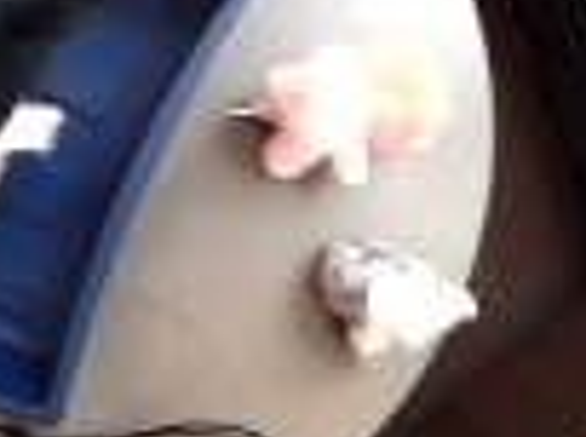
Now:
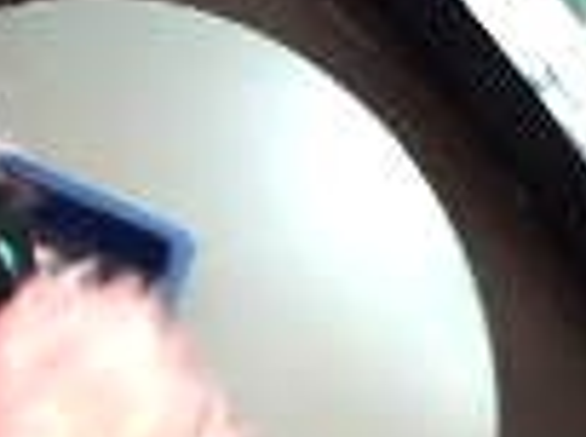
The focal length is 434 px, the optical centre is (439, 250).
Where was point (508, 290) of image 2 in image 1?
[493, 133]
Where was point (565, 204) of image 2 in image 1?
[566, 68]
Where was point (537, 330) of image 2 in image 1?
[510, 178]
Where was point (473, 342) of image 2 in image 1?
[480, 137]
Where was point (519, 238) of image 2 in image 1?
[514, 89]
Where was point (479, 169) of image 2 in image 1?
[491, 13]
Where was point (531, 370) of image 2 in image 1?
[497, 212]
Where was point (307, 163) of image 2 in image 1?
out of view
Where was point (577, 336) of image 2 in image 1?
[544, 194]
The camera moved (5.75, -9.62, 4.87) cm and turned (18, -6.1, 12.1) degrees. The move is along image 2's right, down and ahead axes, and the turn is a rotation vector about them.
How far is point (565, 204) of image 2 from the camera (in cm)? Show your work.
Match in image 1: (566, 68)
Lens distortion: too large to triangulate
Depth ≈ 121.5 cm
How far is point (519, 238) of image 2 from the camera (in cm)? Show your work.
Match in image 1: (514, 89)
Lens distortion: too large to triangulate
Depth ≈ 125.1 cm
